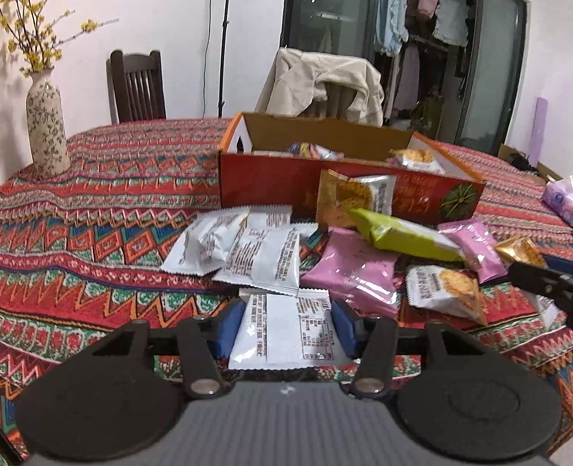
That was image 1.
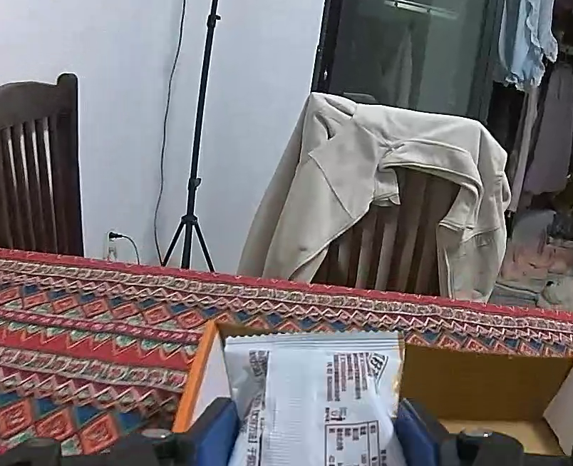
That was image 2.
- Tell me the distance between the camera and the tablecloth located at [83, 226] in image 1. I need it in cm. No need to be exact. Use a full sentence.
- The tablecloth located at [83, 226] in image 1 has a depth from the camera of 25 centimetres.
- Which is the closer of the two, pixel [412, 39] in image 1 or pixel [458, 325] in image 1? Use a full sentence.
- Between pixel [412, 39] in image 1 and pixel [458, 325] in image 1, the lens is nearest to pixel [458, 325] in image 1.
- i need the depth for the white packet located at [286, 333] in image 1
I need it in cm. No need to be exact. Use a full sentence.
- Relative to the camera, the white packet located at [286, 333] in image 1 sits at a depth of 12 centimetres.
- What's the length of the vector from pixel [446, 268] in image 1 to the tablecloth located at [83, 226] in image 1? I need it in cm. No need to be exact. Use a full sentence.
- From pixel [446, 268] in image 1 to the tablecloth located at [83, 226] in image 1 it is 39 centimetres.
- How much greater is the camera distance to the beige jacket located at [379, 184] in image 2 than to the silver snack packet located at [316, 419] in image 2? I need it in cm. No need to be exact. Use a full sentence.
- The additional distance from the camera to the beige jacket located at [379, 184] in image 2, beyond the silver snack packet located at [316, 419] in image 2, is 106 centimetres.
